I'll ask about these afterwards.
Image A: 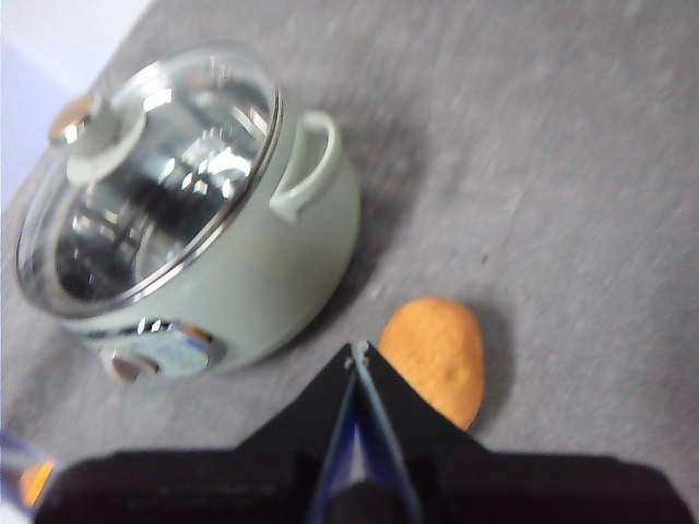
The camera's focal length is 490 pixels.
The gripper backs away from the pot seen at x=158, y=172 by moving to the right.
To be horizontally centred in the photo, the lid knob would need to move right.
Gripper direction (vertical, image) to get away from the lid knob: down.
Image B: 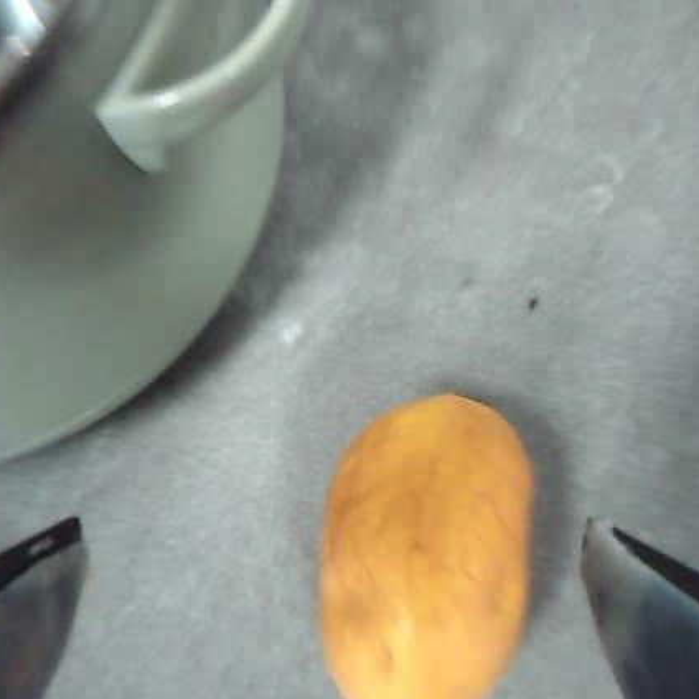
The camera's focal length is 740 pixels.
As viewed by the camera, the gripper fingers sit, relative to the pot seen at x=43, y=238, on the right.
